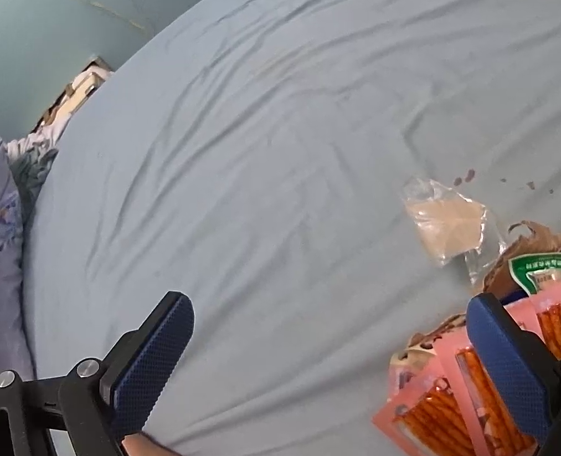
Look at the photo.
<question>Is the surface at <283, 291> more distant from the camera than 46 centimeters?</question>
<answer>no</answer>
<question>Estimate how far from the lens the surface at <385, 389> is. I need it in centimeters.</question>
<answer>25.2 centimeters</answer>
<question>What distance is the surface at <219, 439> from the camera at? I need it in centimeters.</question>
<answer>29.6 centimeters</answer>
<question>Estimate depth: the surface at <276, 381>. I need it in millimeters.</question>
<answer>298 millimeters</answer>
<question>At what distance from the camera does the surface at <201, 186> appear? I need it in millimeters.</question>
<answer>451 millimeters</answer>
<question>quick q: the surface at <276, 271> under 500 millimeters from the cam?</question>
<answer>yes</answer>
